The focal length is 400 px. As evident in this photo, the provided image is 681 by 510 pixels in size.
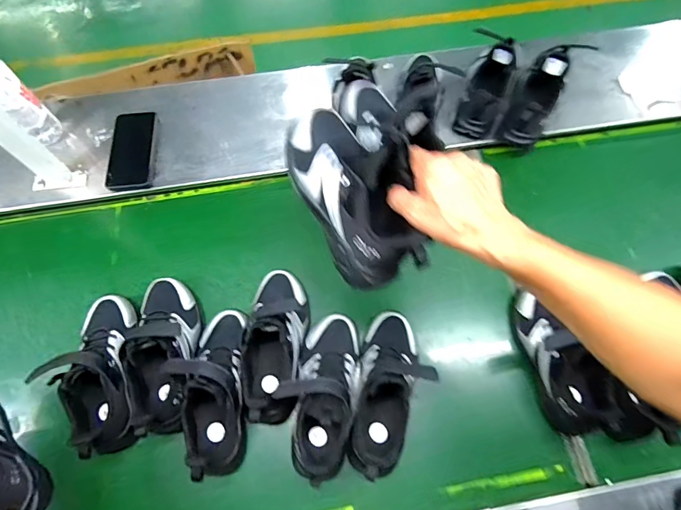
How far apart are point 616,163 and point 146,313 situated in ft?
2.941

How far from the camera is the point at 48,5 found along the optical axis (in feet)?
6.098

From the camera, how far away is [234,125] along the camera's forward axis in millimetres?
770

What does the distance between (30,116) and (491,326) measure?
0.855 m

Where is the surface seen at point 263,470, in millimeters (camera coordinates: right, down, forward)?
(-113, 318, 597)

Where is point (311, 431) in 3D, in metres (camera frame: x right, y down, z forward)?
(-0.040, 0.248, 0.569)

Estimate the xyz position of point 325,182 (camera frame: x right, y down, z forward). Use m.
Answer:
(-0.016, -0.076, 0.416)

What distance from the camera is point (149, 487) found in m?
0.581

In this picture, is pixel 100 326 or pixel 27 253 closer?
pixel 100 326

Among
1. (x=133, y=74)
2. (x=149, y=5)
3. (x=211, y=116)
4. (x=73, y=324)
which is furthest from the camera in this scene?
(x=149, y=5)

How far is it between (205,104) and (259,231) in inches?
11.29

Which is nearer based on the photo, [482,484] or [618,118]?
[482,484]

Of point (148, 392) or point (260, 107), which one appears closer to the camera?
point (148, 392)

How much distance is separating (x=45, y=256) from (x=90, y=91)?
623mm

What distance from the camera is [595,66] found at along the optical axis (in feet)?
2.721

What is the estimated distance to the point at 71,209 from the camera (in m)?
0.710

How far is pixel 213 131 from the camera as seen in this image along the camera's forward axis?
0.761 meters

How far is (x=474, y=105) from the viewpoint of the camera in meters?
0.714

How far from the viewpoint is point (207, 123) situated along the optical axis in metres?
0.766

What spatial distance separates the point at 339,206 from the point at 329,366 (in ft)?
0.857

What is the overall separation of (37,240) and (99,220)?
10.9cm

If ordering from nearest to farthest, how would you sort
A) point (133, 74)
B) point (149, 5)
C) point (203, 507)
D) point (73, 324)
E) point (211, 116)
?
point (203, 507)
point (73, 324)
point (211, 116)
point (133, 74)
point (149, 5)

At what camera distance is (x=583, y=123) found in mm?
894
